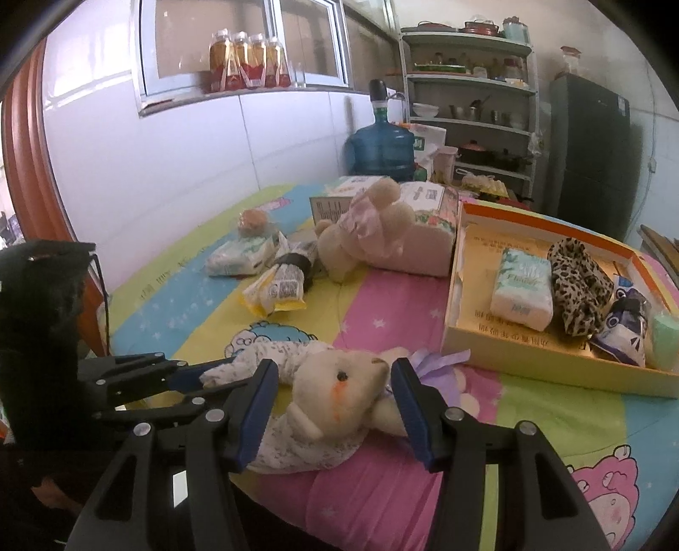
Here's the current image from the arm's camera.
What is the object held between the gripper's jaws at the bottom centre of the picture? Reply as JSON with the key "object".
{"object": "plush toy"}
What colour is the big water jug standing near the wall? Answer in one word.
Blue
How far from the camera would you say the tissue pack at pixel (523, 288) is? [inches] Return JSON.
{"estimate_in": 6.5}
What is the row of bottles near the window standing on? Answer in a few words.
The window sill
